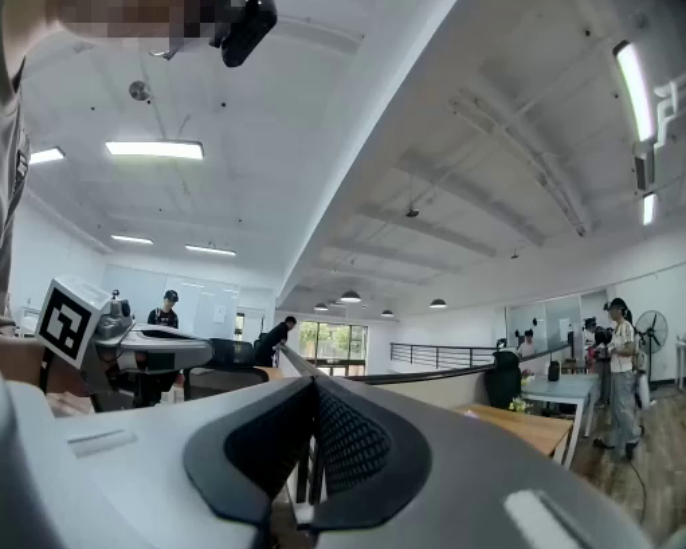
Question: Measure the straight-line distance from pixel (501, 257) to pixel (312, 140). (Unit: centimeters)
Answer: 618.4 cm

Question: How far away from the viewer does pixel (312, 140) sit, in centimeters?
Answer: 253.1 cm

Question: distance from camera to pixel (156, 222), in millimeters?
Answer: 4022 mm

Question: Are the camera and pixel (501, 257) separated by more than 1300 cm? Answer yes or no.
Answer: no

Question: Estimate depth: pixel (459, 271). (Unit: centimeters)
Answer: 666.6 cm

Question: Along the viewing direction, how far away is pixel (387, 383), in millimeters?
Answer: 1157 mm

